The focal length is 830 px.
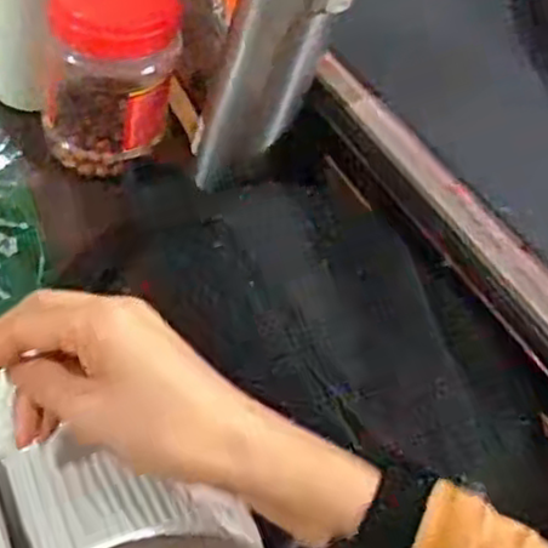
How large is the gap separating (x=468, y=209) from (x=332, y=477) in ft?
0.630

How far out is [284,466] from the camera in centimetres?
35.7

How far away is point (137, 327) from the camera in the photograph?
1.181 feet

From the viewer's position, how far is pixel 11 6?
54.6cm

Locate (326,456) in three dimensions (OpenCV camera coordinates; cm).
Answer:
(2.0, 7.3, 36.5)

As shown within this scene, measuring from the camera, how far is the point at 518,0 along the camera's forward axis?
2.101ft

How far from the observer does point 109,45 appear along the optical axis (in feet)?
1.702

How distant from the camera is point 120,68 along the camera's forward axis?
533 millimetres

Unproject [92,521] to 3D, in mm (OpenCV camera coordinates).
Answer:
(-85, 111, 398)

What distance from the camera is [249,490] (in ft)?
1.165

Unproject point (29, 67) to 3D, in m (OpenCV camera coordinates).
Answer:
(-0.177, -0.149, 0.571)

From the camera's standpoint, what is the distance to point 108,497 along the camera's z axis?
401 mm

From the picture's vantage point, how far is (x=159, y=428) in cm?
35.1
